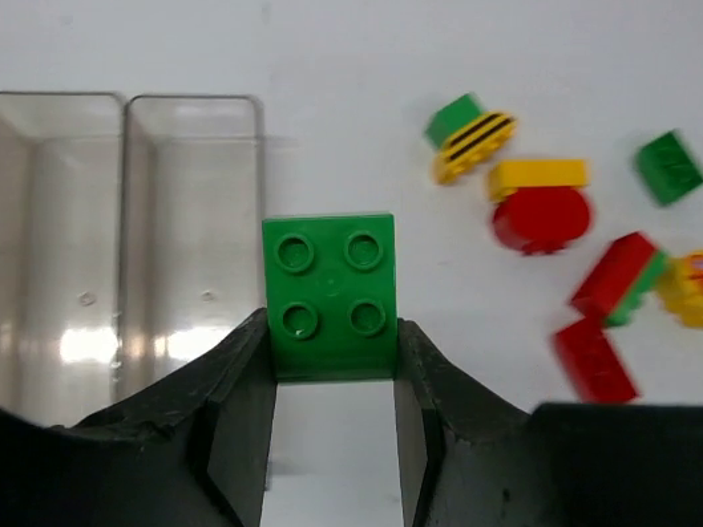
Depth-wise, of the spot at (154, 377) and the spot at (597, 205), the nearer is the spot at (154, 377).
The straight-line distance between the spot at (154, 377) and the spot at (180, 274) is 6.9 centimeters.
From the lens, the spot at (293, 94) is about 38.3 centimeters away.
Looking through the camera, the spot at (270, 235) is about 12.4 centimeters away.
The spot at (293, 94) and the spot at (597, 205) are 24.2 centimeters apart.
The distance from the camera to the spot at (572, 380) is 35.5 centimeters.
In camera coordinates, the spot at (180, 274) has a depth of 34.9 centimeters.
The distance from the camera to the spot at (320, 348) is 12.9 centimeters.
